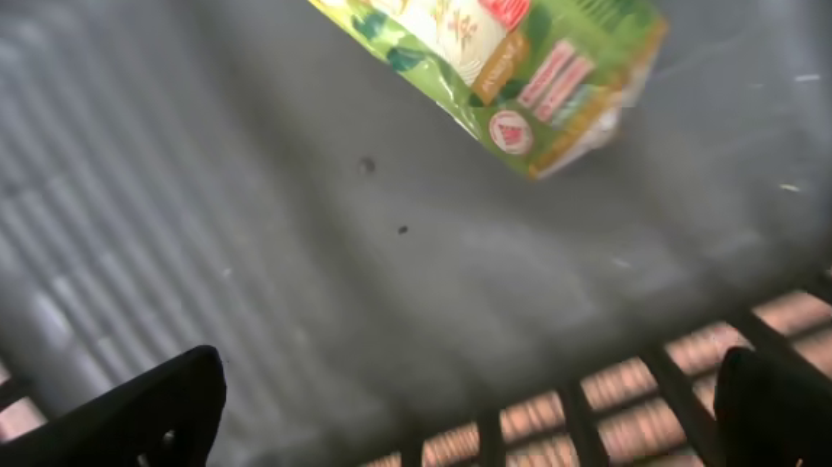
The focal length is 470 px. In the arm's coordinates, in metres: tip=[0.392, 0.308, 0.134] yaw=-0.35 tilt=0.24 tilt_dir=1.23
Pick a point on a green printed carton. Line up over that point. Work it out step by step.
Green printed carton: pixel (481, 48)
Going straight down, the gripper lands at: (460, 234)
Gap right in the image ~ 0.006 m
Gap up in the image ~ 0.070 m
Image right, in the arm's axes = (cos(yaw), sin(yaw)) = (cos(-0.35), sin(-0.35)) = (0.939, -0.343)
Image up, in the arm's axes = (-sin(yaw), cos(yaw)) = (0.343, 0.939)
Move = gap right * image right + gap up * image up = 0.006 * (0.939, -0.343) + 0.070 * (0.343, 0.939) = (0.030, 0.064) m
New position = tip + move = (0.392, 0.308) + (0.030, 0.064) = (0.422, 0.372) m
Length of the move = sqrt(0.030**2 + 0.064**2) = 0.071 m
Lined up before moving (within 0.02 m)? 0.071 >= 0.02, so no
